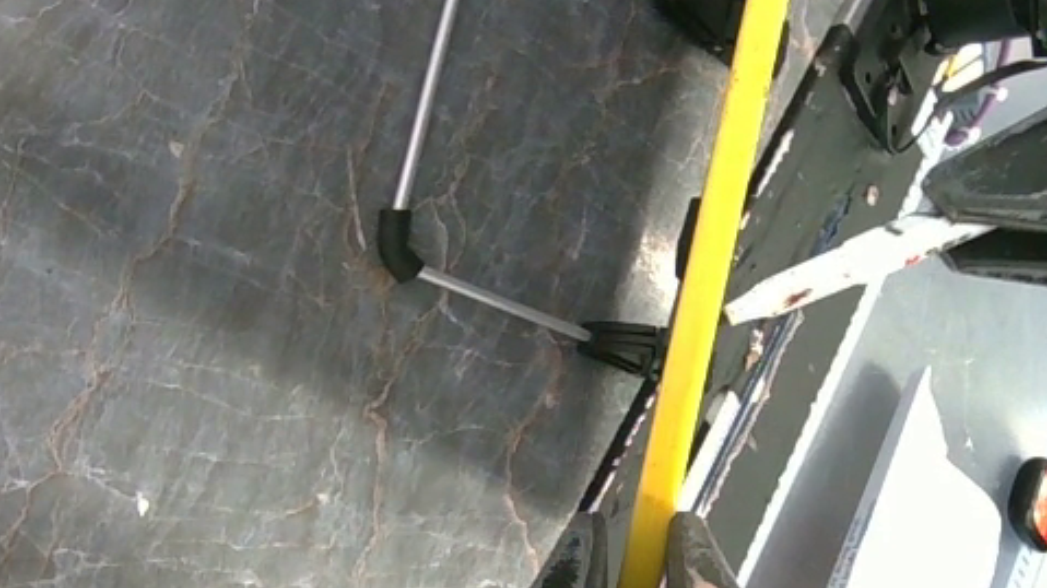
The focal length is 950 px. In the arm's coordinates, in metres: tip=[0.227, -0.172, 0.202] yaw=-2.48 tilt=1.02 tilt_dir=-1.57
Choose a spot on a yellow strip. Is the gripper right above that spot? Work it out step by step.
Yellow strip: at (689, 385)
Spot straight below the gripper: (185, 415)
Error right in the image ≈ 0.002 m
Error up in the image ≈ 0.024 m
Image right, in the arm's axes = (cos(yaw), sin(yaw)) = (cos(-2.48), sin(-2.48)) = (-0.789, -0.614)
Image up, in the arm's axes = (-sin(yaw), cos(yaw)) = (0.614, -0.789)
Move = error right · image right + error up · image up = 0.002 · (-0.789, -0.614) + 0.024 · (0.614, -0.789) = (0.013, -0.020) m
Target = tip + move = (0.227, -0.172) + (0.013, -0.020) = (0.240, -0.192) m
Length of the move = √(0.013² + (-0.020)²) = 0.024 m
Lined up (within 0.02 m)? 0.024 ≥ 0.02, so no
